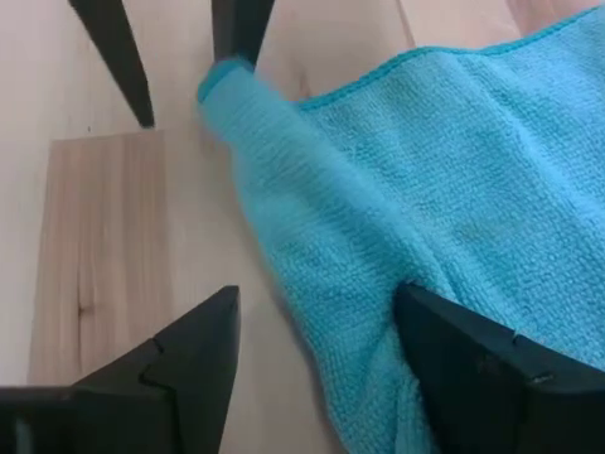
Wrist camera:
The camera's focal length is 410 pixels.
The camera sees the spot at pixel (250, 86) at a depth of 119 mm.
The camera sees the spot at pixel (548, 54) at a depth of 150 mm.
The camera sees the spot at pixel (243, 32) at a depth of 107 mm.
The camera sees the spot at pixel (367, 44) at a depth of 153 mm.
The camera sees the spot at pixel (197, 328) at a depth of 75 mm.
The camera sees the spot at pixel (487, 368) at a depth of 70 mm.
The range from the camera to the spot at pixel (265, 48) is 149 mm.
